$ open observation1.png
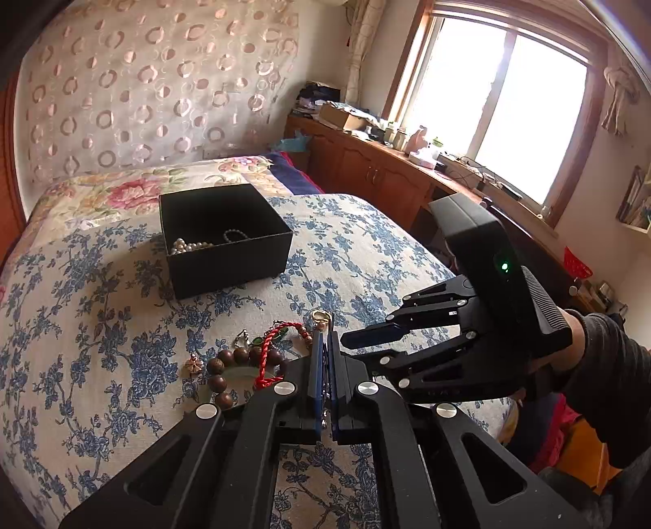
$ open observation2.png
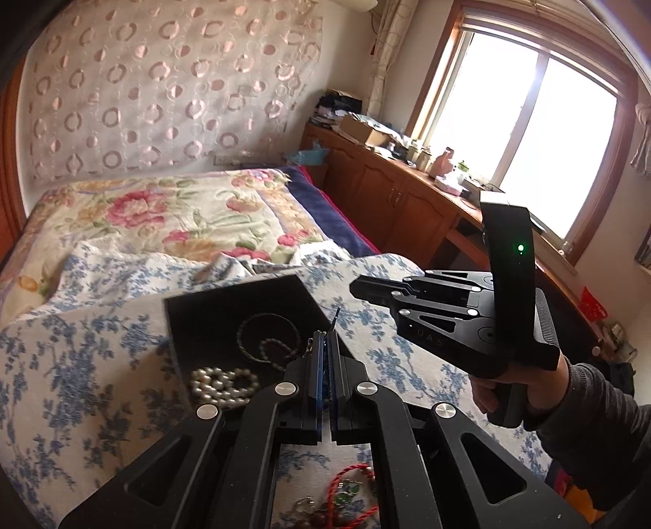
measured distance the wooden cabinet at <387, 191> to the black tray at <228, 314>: 57.0 inches
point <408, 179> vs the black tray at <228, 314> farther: point <408, 179>
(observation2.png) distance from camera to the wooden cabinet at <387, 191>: 57.6 inches
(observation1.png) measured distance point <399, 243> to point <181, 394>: 15.4 inches
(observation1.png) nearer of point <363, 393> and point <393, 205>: point <363, 393>
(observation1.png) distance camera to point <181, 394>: 6.1 inches
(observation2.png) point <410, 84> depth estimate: 57.7 inches
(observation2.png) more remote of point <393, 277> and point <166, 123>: point <166, 123>
